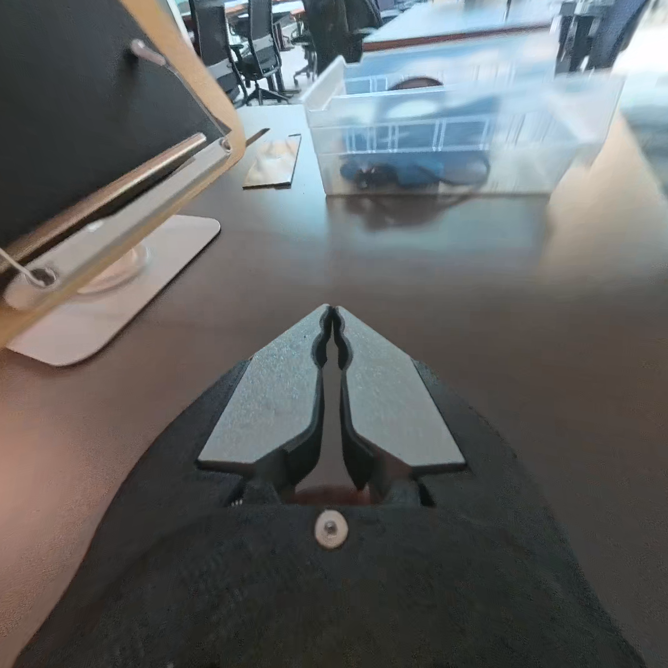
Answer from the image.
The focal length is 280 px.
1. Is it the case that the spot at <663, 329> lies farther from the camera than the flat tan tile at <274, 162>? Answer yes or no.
no
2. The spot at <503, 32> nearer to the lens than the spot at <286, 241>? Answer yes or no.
no
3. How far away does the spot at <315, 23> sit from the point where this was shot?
1532 millimetres
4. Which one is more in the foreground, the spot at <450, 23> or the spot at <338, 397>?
the spot at <338, 397>
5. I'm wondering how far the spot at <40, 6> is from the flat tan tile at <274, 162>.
289 millimetres
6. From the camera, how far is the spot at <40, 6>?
188 millimetres
